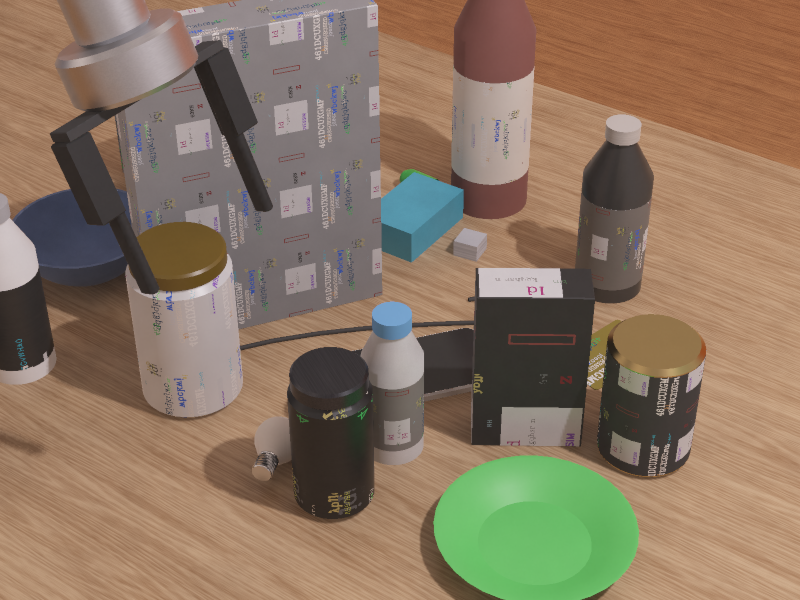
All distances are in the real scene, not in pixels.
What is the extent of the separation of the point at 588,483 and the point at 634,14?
2.552m

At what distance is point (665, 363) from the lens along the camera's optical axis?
106.3cm

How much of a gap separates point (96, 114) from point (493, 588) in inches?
17.20

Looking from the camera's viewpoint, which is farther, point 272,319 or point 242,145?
point 272,319

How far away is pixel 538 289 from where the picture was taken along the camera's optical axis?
1.071 m

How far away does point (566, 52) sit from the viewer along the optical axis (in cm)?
331.8

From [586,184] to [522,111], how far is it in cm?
13.6

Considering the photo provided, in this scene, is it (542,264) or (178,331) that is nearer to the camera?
(178,331)

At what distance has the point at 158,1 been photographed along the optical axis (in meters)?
1.803

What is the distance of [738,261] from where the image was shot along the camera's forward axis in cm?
135.3

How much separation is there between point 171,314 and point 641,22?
8.325 feet

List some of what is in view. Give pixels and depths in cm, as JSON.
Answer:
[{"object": "box", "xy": [531, 355], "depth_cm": 109.6}, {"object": "bulb", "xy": [271, 447], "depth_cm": 111.2}]

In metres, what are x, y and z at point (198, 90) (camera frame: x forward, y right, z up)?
(1.124, -0.157, 0.163)

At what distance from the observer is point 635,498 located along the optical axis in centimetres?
110.6

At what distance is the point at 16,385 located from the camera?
47.87 inches

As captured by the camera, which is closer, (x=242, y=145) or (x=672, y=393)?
(x=242, y=145)

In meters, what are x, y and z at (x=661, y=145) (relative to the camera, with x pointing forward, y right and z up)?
(1.521, 0.276, 0.163)

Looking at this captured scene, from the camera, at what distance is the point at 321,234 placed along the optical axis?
1.248 m
